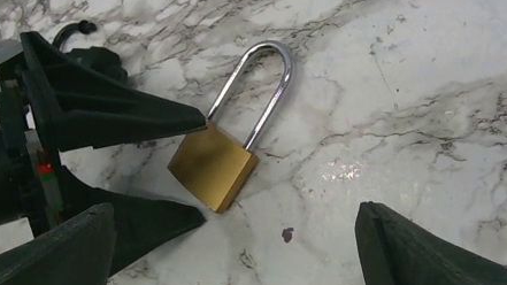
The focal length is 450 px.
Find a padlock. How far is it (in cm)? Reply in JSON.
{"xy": [209, 164], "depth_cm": 29.7}
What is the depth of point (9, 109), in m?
0.240
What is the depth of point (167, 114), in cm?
24.9
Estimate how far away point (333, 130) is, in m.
0.272
